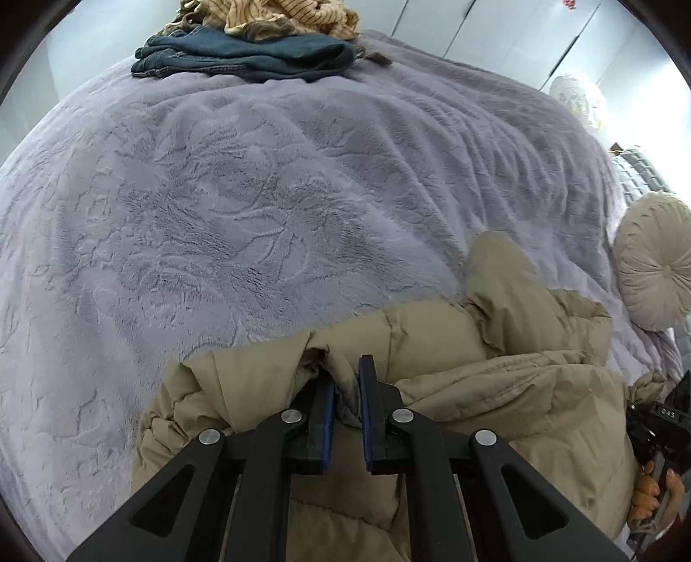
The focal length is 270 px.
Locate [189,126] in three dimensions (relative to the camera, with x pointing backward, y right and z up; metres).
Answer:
(-0.157, -0.129, 0.139)

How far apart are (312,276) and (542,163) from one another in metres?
0.458

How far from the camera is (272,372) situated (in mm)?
91

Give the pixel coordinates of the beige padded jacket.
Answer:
[496,358]

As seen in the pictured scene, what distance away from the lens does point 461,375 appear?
0.429ft

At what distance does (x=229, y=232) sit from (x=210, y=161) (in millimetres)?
61

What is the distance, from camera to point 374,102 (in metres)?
0.207

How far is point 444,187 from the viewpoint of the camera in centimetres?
23.6

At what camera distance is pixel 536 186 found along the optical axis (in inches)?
13.05

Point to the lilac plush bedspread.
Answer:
(238, 208)

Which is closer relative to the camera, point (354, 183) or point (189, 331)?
point (189, 331)

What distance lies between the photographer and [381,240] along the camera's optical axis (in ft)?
0.600

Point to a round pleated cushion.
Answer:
[657,264]

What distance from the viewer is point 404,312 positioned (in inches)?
5.96

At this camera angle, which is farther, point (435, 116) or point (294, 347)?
point (435, 116)

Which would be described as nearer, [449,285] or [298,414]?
[298,414]

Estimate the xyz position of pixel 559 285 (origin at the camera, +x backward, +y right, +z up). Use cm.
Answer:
(-31.1, 31.8, 1.6)

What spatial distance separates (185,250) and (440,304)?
16.5cm

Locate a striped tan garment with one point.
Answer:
(280,14)

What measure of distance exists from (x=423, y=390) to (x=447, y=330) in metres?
0.039

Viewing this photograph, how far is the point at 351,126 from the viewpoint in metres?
0.196
